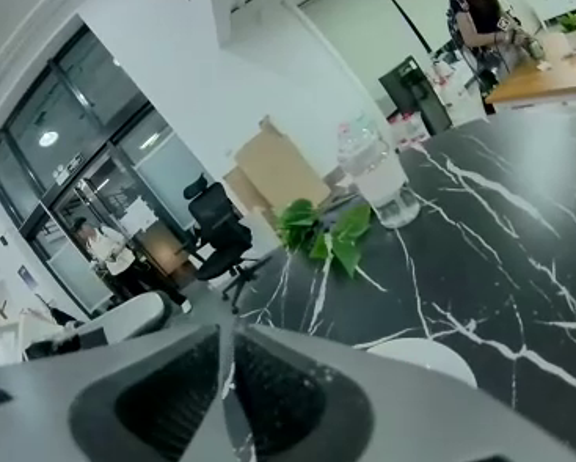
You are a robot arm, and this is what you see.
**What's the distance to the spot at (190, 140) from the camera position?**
Somewhere near 277.3 centimetres.

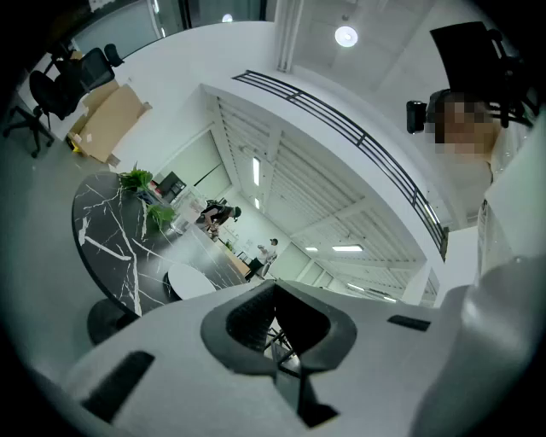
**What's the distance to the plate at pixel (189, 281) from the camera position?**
Somewhere near 28.2 centimetres.

